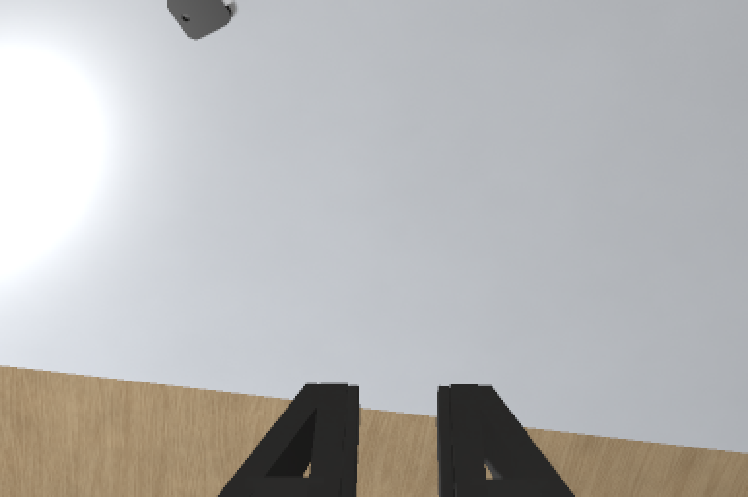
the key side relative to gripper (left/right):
left
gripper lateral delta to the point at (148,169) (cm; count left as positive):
12
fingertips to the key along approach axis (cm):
33
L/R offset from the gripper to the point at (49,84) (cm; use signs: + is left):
16
